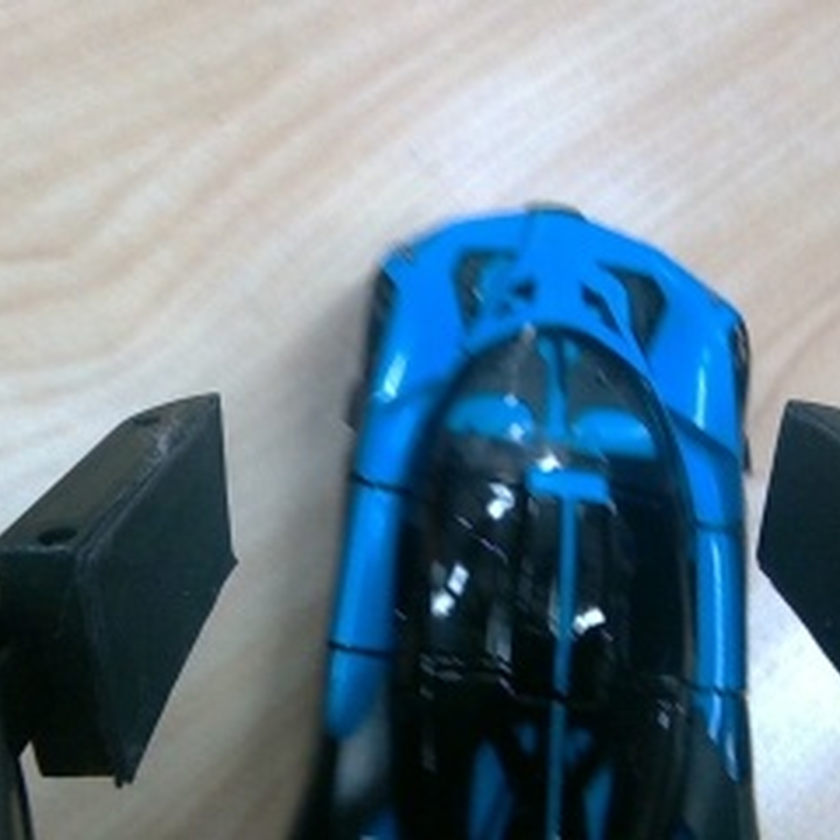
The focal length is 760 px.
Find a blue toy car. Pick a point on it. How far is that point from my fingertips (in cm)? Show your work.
Where the fingertips would meet: pixel (491, 471), depth ≈ 11.4 cm
Blue toy car: pixel (537, 705), depth ≈ 10.2 cm
Forward = object depth - fingertip depth = 10.2 - 11.4 = -1.2 cm
Right of the fingertips ≈ 0.5 cm
Down from the fingertips ≈ 3.1 cm
Straight-line distance = sqrt(forward^2 + right^2 + down^2) = sqrt((-1.2)^2 + 0.5^2 + 3.1^2) = 3.4 cm
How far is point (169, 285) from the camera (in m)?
0.155
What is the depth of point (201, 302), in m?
0.154
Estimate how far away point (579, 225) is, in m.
0.144
